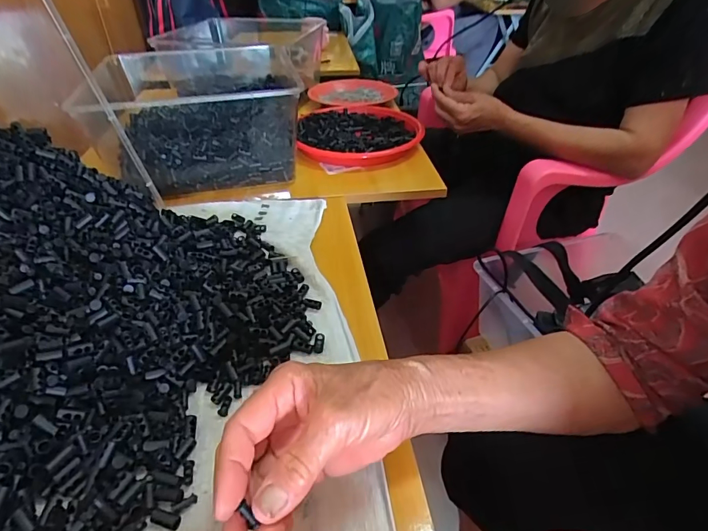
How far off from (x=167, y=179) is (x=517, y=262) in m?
0.57

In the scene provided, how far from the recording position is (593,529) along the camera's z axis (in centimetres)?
43.4

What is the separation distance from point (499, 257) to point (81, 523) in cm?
64.8

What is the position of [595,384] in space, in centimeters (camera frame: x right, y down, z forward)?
(18.9, 9.3, 33.7)

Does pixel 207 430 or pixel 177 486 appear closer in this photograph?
pixel 177 486

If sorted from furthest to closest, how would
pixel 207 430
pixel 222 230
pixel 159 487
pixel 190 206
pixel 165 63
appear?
pixel 165 63 → pixel 190 206 → pixel 222 230 → pixel 207 430 → pixel 159 487

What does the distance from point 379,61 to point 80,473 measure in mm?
1711

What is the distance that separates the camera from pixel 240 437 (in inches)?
9.46

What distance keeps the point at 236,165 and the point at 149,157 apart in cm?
12.3

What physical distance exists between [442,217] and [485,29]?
1.84 meters

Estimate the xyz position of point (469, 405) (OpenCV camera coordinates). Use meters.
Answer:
(0.081, 0.098, 0.303)

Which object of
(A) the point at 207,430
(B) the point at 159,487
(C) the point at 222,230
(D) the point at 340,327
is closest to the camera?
(B) the point at 159,487

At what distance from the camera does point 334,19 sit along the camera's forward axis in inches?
65.81

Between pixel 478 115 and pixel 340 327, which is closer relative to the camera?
pixel 340 327

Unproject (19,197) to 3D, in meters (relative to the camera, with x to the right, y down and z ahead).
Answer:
(-0.334, -0.067, 0.430)

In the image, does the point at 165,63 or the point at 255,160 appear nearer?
the point at 255,160

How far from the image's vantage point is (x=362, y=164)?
69.4 cm

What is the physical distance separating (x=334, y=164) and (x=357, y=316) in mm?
264

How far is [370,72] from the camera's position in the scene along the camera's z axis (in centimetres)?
173.6

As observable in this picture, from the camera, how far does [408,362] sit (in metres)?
0.29

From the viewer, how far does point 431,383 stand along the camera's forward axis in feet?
0.95

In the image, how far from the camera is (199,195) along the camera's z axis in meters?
0.63

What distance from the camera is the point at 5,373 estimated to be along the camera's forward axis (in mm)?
310
